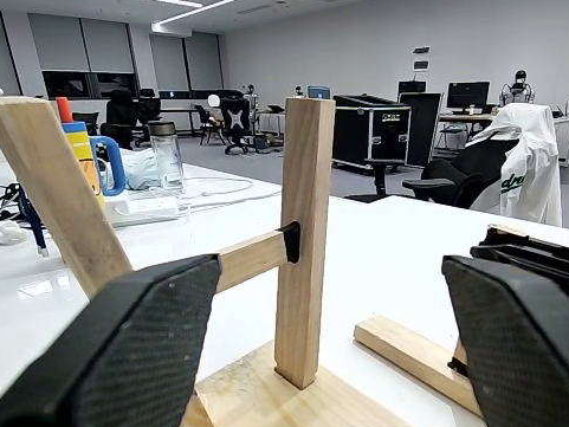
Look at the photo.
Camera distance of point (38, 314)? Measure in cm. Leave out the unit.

45.1

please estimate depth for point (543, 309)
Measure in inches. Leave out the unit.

2.3

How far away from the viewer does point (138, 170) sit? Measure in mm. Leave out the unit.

1053

